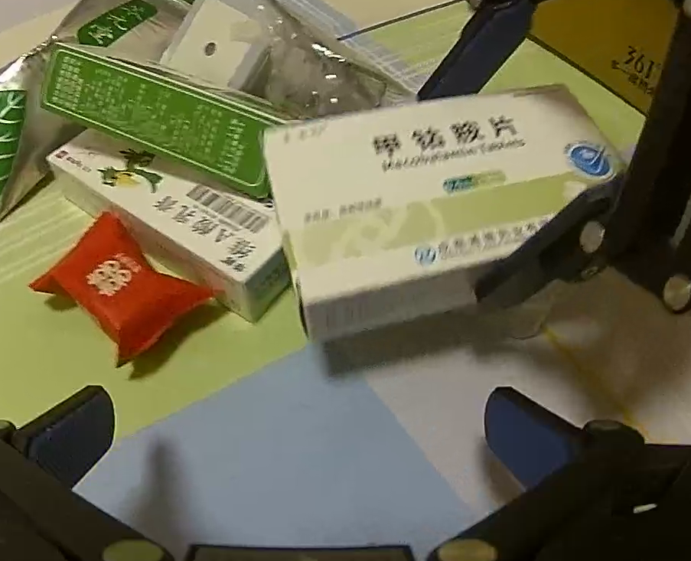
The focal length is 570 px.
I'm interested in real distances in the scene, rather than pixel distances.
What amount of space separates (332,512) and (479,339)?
8.6 centimetres

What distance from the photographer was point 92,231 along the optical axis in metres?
0.212

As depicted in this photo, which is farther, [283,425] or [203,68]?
[203,68]

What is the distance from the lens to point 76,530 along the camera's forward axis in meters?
0.063

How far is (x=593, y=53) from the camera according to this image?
0.312m

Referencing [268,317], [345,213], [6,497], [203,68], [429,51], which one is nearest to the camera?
[6,497]

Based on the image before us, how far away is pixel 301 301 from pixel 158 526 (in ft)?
0.295

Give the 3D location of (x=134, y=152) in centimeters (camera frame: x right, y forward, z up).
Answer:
(-9.2, 23.3, 5.6)

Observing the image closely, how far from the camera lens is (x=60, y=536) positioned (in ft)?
0.200

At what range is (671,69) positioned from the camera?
113 millimetres

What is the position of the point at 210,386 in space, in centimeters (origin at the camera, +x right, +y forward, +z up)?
(-4.8, 19.8, -3.8)

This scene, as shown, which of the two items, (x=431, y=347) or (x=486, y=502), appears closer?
(x=486, y=502)

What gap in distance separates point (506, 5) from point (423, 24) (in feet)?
0.653

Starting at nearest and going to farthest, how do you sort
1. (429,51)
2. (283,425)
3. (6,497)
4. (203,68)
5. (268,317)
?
(6,497), (283,425), (268,317), (203,68), (429,51)

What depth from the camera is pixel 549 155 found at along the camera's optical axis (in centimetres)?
18.0

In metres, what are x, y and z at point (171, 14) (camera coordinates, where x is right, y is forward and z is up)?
(-0.101, 0.299, 0.156)

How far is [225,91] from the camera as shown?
0.224 meters

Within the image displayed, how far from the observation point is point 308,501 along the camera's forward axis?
177mm

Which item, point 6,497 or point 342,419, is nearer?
point 6,497

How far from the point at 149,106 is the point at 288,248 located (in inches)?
3.68

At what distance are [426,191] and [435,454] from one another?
0.290 ft

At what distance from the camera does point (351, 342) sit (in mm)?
212

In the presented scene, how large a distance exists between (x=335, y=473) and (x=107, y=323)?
94 millimetres
